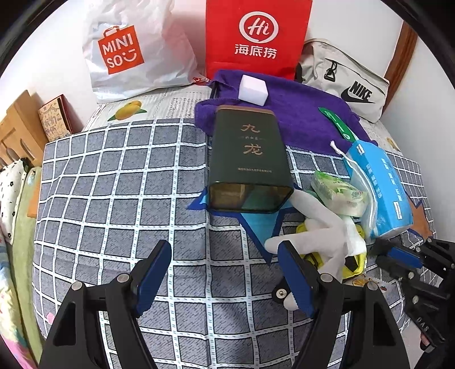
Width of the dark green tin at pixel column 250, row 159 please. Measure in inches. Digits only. 3.1
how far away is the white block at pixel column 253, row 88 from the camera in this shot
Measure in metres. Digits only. 0.277
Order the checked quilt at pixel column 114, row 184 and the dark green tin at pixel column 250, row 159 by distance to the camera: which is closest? dark green tin
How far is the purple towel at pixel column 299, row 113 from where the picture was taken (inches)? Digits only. 12.1
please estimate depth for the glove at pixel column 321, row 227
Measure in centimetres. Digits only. 14.7
